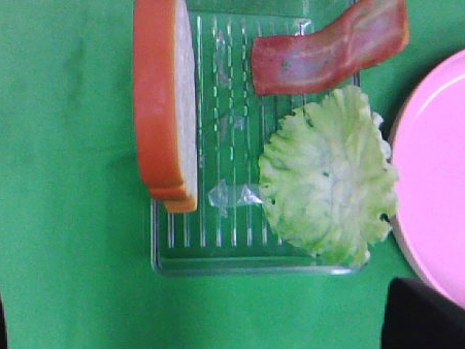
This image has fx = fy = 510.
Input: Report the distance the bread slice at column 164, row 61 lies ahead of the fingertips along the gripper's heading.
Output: 4.6 in
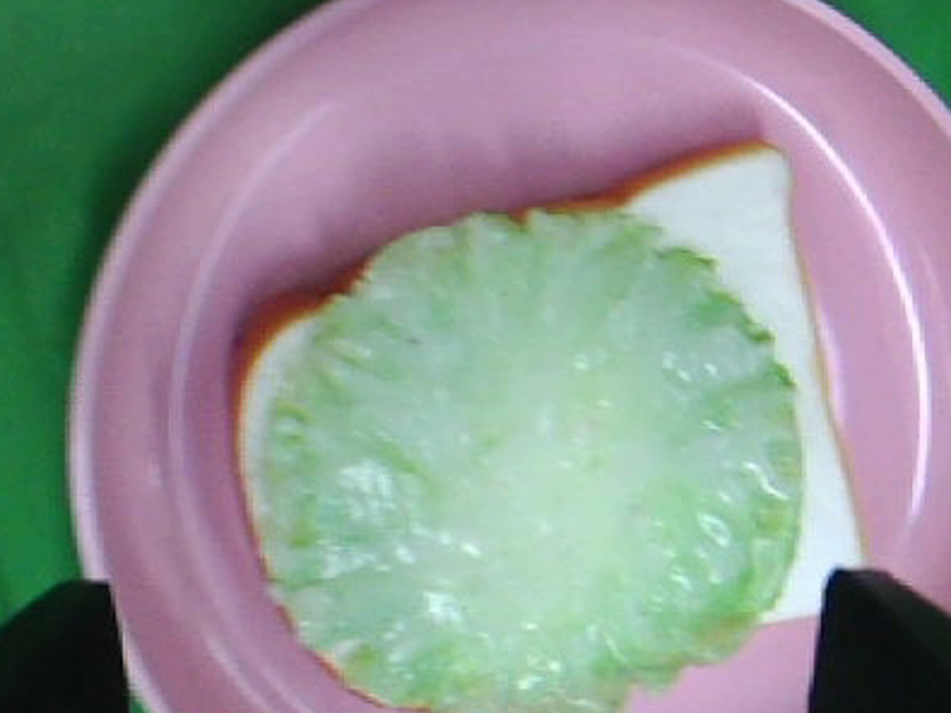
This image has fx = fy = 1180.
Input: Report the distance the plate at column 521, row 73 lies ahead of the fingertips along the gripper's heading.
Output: 6.1 in
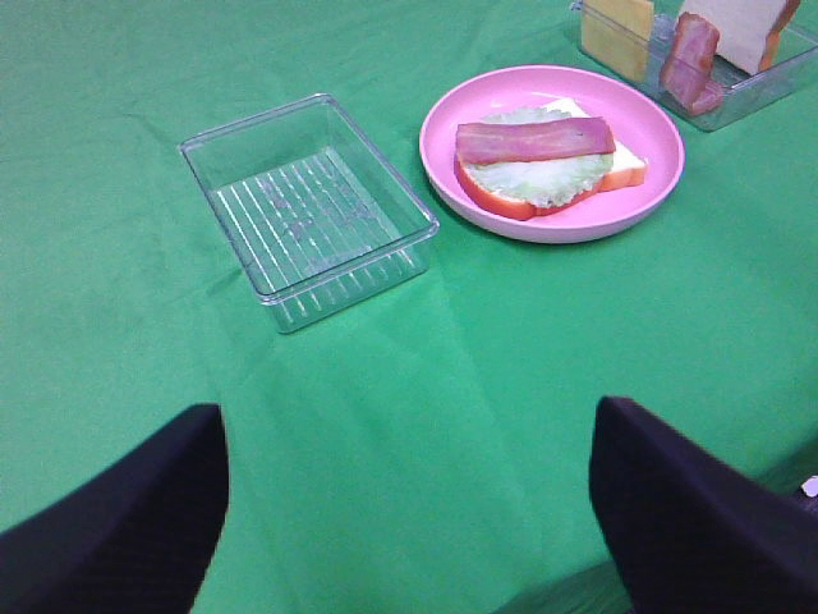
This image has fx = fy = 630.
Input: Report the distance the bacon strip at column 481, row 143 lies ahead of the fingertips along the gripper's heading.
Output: 16.4 in
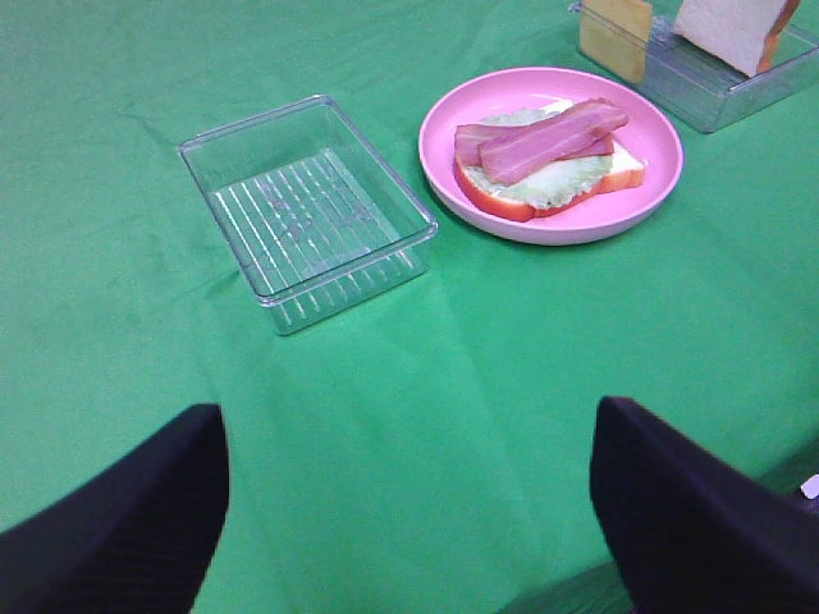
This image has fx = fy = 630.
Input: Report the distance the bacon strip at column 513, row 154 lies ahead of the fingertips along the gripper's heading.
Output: 15.9 in
